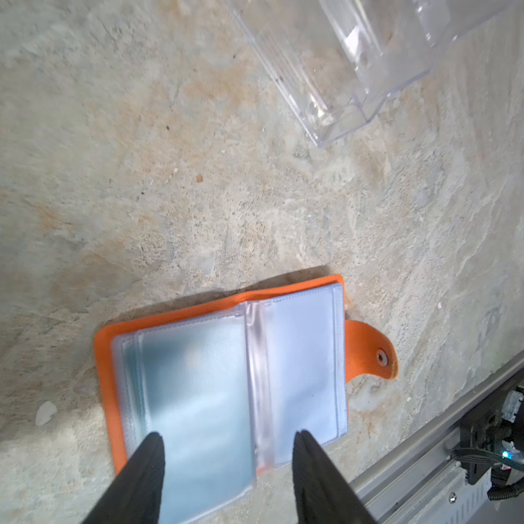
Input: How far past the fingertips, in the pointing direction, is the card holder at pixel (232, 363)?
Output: 5.1 cm in the pointing direction.
